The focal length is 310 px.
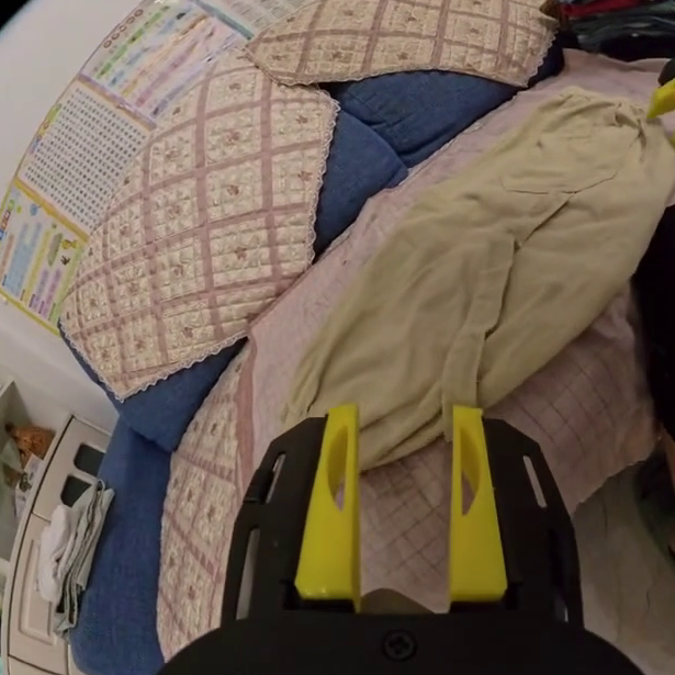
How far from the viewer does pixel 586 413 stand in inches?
10.05

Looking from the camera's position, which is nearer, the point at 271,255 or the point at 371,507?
the point at 371,507

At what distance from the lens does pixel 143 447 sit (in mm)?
1149

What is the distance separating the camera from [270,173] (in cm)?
93.3

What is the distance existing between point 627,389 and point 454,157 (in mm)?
800

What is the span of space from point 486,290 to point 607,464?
0.931 ft

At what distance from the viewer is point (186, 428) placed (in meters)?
1.17

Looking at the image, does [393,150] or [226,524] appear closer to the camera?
[226,524]

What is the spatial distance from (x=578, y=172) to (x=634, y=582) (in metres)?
1.03

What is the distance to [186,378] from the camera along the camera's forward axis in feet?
3.50

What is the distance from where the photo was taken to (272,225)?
953 mm

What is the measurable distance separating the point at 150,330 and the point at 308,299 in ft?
2.07

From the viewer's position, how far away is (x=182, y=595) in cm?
59.2

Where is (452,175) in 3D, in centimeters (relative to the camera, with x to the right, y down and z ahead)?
(27.4, -43.9, 73.2)

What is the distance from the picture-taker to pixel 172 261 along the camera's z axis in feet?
3.28

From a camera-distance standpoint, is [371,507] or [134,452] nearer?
[371,507]

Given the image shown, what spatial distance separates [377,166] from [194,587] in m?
1.32

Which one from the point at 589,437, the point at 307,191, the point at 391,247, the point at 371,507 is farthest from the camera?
the point at 307,191

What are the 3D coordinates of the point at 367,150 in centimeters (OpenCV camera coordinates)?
(6.9, -62.7, 96.0)

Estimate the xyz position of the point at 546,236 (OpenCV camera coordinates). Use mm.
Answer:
(253, -144, 330)

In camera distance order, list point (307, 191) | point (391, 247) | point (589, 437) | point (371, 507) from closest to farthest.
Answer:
1. point (589, 437)
2. point (371, 507)
3. point (391, 247)
4. point (307, 191)

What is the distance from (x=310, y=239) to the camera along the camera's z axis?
96.7 cm

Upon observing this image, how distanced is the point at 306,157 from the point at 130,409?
1124 mm
